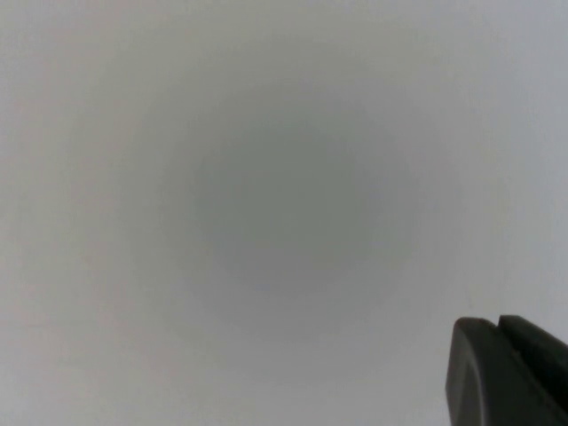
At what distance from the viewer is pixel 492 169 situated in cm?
32.6

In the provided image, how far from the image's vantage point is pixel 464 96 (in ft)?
1.05

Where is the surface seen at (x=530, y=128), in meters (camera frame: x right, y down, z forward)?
(0.144, -0.053, 0.321)

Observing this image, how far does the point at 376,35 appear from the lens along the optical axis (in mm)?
314

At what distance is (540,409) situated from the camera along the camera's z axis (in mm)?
76

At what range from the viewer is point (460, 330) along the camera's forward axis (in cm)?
11.0

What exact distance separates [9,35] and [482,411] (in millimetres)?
309

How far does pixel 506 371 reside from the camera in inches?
3.44

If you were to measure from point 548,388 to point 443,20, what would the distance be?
0.27m

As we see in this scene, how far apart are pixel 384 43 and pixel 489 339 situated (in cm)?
25.0

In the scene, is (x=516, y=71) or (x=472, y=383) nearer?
(x=472, y=383)

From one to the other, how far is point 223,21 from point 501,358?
0.27 meters

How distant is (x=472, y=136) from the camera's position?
32.5cm

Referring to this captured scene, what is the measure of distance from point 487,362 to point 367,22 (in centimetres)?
26.0

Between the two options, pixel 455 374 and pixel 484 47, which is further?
pixel 484 47

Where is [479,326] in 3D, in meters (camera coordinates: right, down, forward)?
(0.038, 0.021, 0.106)

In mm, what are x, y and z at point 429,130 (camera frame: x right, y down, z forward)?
(86, -53, 326)

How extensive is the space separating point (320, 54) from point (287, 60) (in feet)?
0.06

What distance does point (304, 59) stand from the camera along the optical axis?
318 mm

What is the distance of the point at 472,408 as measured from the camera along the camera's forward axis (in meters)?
0.10

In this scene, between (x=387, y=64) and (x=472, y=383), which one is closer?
(x=472, y=383)
